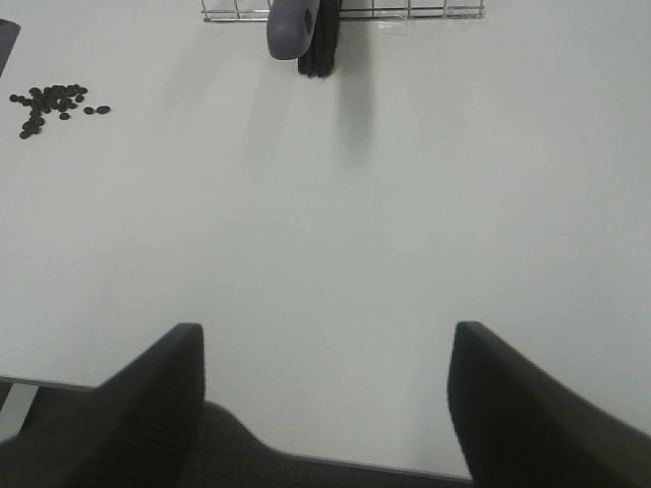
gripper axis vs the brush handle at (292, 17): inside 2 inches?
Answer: no
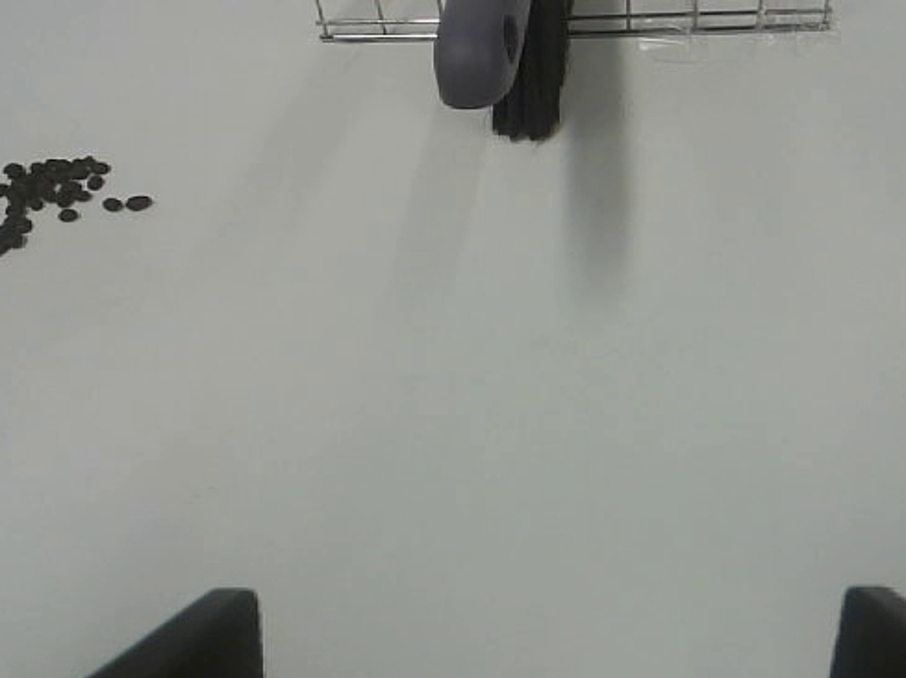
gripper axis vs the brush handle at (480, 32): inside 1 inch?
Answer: no
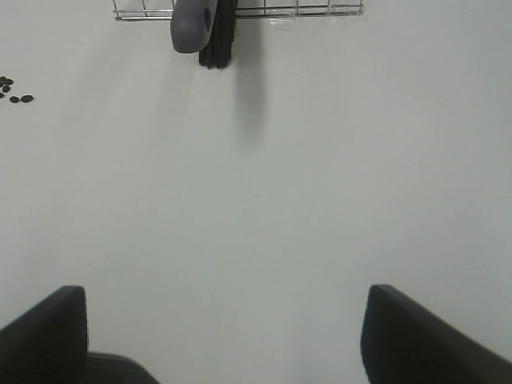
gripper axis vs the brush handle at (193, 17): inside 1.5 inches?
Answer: no
